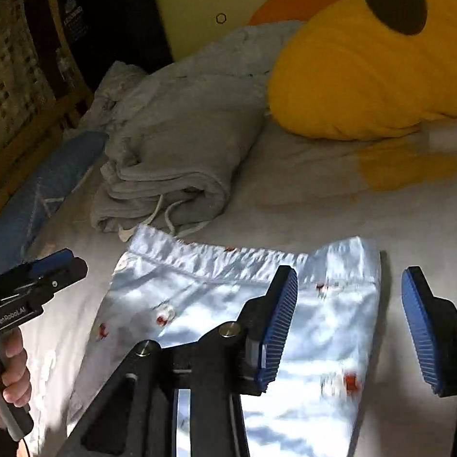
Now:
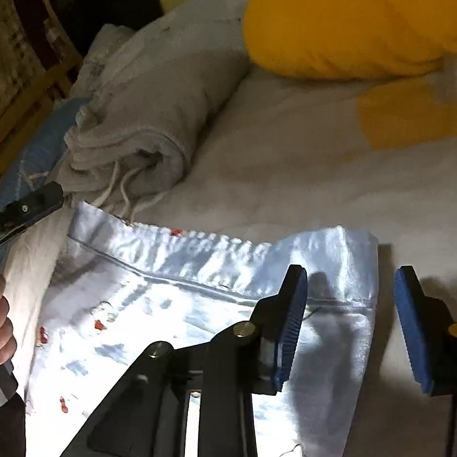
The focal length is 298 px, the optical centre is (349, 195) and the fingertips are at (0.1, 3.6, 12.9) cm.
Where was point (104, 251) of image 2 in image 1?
[166, 263]
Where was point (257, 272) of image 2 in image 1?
[301, 272]
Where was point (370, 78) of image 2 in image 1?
[366, 139]
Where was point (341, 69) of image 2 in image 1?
[346, 134]
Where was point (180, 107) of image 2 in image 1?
[223, 156]
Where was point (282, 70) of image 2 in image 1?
[301, 132]
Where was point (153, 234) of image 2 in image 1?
[209, 251]
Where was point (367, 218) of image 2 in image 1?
[370, 236]
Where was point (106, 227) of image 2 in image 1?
[166, 245]
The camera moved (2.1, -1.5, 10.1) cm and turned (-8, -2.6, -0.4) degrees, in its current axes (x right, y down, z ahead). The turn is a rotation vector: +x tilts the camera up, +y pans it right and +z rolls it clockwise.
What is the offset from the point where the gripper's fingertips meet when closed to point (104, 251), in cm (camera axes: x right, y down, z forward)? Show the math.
Match in image 1: (166, 263)
Lens distortion: too large to triangulate
Depth by eye ~ 18.0 cm
Right of the camera ~ -20.2 cm
Down from the camera ~ 4.6 cm
From the fingertips = (right, down, depth) - fingertips = (-20.2, 4.6, 18.0) - (0.1, 3.6, 12.9) = (-20.3, 1.0, 5.1) cm
Is that point where the fingertips would close? no
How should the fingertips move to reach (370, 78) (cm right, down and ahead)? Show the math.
Match in image 1: (366, 139)
Lens distortion: too large to triangulate
Depth by eye ~ 27.8 cm
Right of the camera ~ 2.1 cm
Down from the camera ~ -11.6 cm
From the fingertips = (right, down, depth) - fingertips = (2.1, -11.6, 27.8) - (0.1, 3.6, 12.9) = (2.0, -15.2, 14.9) cm
Is that point where the fingertips would close? no
